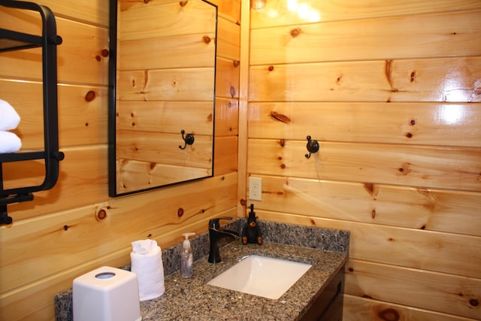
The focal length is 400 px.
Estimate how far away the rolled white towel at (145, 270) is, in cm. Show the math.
Edges: (143, 239), (150, 300)
Actual size ≈ 19.9 cm
Size in pixels = √((150 - 143)² + (300 - 239)²) = 61 px
Distance = focal length × actual size / size in pixels = 400 × 19.9 / 61 = 130.5 cm
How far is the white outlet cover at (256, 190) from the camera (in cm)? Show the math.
Edges: (255, 177), (255, 200)
Actual size ≈ 11.9 cm
Size in pixels = 200 - 177 = 23 px
Distance = focal length × actual size / size in pixels = 400 × 11.9 / 23 = 207.0 cm
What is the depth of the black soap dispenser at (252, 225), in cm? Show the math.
Edges: (252, 203), (251, 244)
Actual size ≈ 19.4 cm
Size in pixels = √((252 - 251)² + (244 - 203)²) = 41 px
Distance = focal length × actual size / size in pixels = 400 × 19.4 / 41 = 189.3 cm
